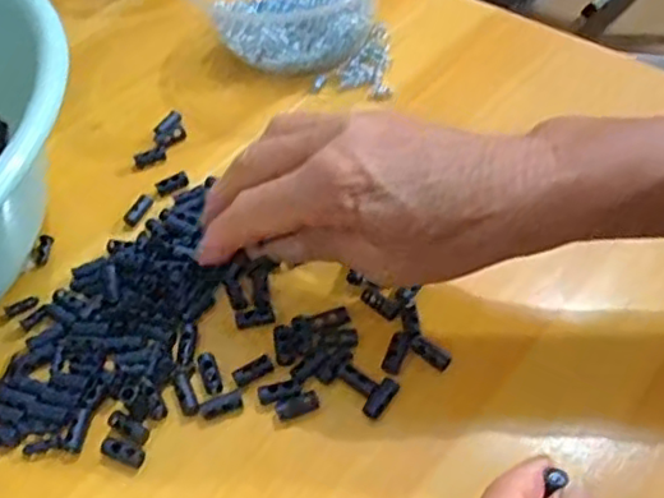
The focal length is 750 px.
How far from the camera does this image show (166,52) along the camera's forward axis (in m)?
0.490

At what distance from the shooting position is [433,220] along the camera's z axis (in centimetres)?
27.5

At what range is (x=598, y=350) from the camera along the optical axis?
32.8 cm

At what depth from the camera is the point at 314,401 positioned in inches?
12.56

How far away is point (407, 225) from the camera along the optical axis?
0.277 m

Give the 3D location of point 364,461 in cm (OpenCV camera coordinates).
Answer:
(1.3, 8.5, 30.0)

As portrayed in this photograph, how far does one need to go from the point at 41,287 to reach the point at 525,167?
24.1cm

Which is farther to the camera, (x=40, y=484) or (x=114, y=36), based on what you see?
(x=114, y=36)

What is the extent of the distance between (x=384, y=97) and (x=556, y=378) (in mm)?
198

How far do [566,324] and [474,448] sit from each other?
2.90 inches

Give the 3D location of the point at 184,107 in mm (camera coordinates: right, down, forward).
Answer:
(-91, -87, 456)

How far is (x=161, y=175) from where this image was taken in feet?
1.366

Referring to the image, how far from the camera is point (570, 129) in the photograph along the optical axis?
0.940 feet

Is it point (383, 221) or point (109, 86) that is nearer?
point (383, 221)

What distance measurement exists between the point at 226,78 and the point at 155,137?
6.6 centimetres

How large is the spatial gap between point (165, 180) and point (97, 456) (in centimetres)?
15.7

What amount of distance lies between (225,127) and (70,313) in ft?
0.486

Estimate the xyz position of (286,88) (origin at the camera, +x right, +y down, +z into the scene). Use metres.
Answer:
(-0.027, -0.097, 0.450)

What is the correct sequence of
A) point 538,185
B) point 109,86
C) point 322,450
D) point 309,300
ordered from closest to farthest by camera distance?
point 538,185, point 322,450, point 309,300, point 109,86

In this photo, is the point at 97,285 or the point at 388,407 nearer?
the point at 388,407

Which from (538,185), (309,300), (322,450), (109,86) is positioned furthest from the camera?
(109,86)

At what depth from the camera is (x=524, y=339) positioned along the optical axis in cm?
33.1

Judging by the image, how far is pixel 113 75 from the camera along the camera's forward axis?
18.84 inches
